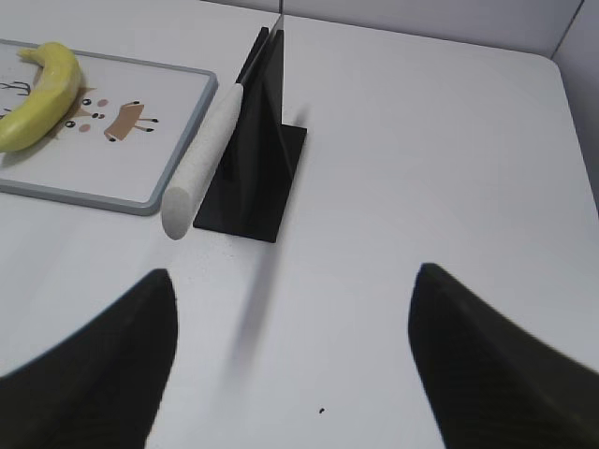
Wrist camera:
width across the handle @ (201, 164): 2 cm
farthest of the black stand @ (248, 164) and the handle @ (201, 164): The black stand
